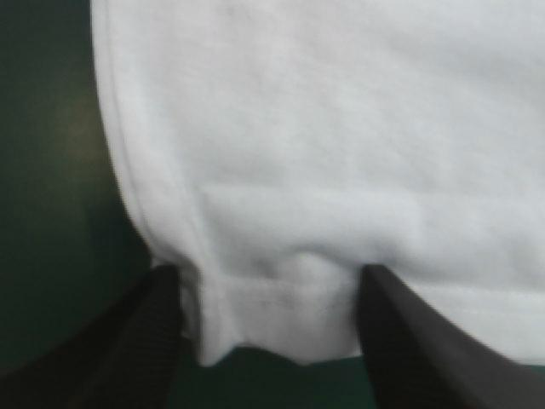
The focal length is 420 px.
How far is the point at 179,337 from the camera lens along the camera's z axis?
116 mm

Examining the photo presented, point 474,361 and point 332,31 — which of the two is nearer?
point 474,361

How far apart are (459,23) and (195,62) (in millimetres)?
67

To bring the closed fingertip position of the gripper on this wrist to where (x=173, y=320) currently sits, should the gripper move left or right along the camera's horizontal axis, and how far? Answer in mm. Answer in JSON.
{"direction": "left", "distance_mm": 26}

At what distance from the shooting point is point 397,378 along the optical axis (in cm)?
9.1

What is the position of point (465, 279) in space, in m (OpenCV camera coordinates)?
(0.055, 0.027, 0.119)

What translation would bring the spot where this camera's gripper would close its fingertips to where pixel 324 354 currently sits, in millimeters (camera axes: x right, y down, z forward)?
(14, 17, 1)

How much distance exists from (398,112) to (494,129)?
2.8cm

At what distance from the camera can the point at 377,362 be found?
104mm

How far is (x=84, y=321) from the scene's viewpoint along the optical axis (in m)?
0.13

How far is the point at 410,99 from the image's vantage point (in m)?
0.11

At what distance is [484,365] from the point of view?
0.07 meters

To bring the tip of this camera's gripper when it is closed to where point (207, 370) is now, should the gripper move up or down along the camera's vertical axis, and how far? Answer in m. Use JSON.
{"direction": "down", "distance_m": 0.025}

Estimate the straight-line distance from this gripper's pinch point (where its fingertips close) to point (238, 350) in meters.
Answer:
0.02

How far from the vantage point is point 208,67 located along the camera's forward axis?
0.344 ft

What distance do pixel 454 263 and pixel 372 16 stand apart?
0.07 meters

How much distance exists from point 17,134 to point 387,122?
0.310ft

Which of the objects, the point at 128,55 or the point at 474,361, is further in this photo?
the point at 128,55

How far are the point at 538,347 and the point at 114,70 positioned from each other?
139 mm

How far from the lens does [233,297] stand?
0.11 metres

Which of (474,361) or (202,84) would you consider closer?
(474,361)

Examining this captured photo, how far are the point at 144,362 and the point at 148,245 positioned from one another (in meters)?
0.03

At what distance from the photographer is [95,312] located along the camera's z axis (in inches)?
4.92

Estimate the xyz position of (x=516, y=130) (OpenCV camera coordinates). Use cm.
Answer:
(6.7, -1.4, 11.5)

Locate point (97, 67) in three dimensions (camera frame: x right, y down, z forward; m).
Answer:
(-0.041, -0.028, 0.102)
